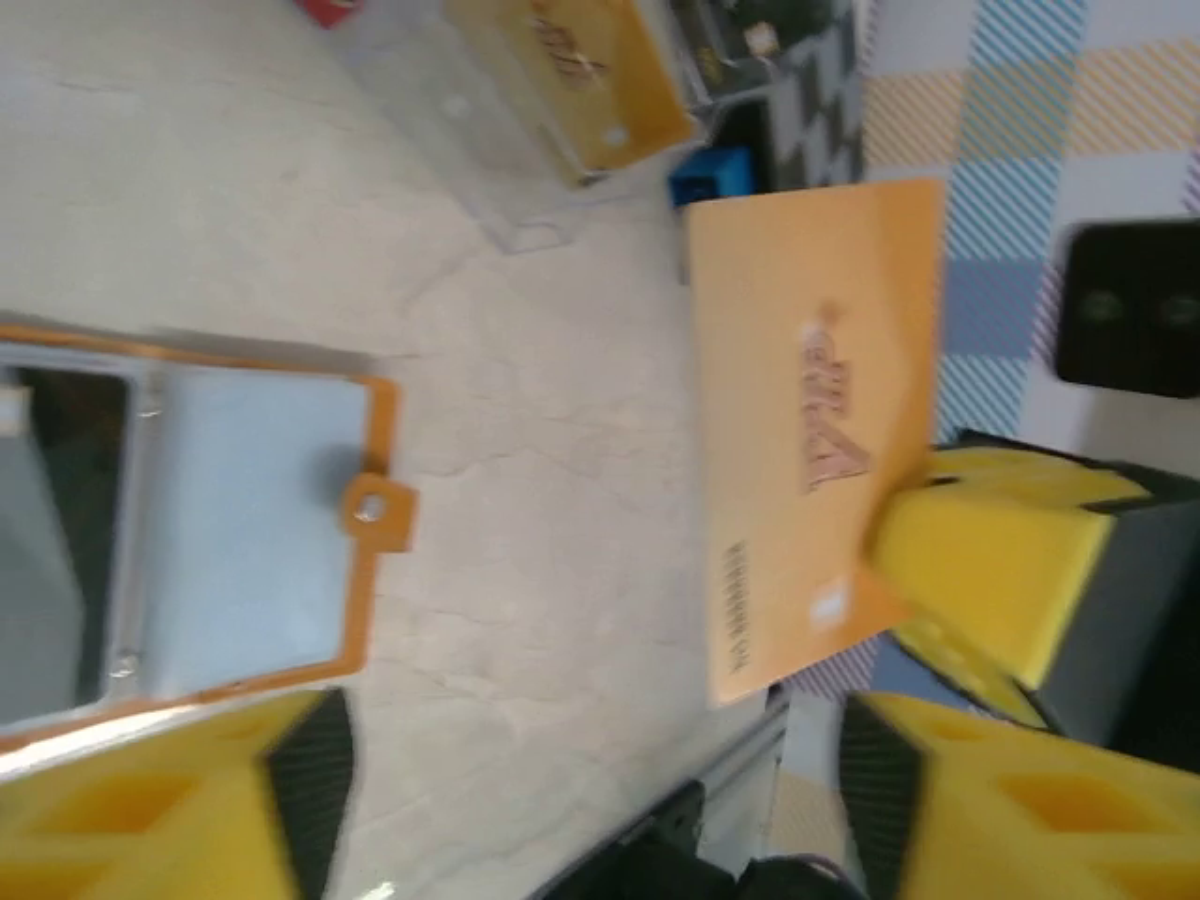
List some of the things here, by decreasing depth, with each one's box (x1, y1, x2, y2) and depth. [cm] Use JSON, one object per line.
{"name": "checkered cloth", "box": [789, 0, 1200, 698], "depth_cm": 63.9}
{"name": "blue plastic object", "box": [668, 146, 756, 208], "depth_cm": 39.9}
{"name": "clear plastic box", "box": [330, 0, 696, 253], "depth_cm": 27.1}

